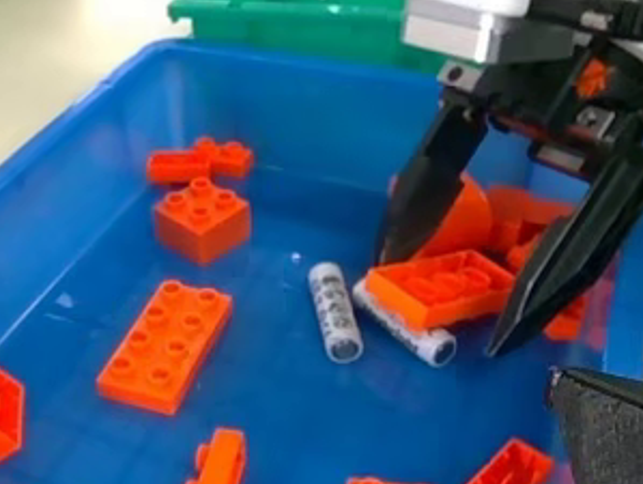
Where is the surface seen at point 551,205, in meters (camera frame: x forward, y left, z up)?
(0.362, -0.091, 0.014)

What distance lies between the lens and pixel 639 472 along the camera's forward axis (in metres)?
0.089

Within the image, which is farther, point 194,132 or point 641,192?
point 194,132

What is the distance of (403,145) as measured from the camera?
39.2 centimetres

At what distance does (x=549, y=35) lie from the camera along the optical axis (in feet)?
0.864

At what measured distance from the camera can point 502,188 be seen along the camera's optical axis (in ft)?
1.237

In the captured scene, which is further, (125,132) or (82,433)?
(125,132)

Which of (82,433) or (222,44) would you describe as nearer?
(82,433)

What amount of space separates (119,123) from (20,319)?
10.3 cm

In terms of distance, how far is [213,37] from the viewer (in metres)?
0.410

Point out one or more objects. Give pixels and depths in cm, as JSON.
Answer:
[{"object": "batteries", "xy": [336, 312], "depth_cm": 32.2}]

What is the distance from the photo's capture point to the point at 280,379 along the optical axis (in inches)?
11.96

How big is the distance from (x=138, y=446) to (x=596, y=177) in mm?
171

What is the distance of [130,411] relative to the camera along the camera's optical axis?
286mm

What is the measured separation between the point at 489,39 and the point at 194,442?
153 millimetres

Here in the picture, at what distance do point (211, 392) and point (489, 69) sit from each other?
145 mm

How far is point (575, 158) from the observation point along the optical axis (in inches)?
11.43

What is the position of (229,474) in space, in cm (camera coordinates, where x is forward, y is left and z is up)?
(25.2, 2.8, -7.1)
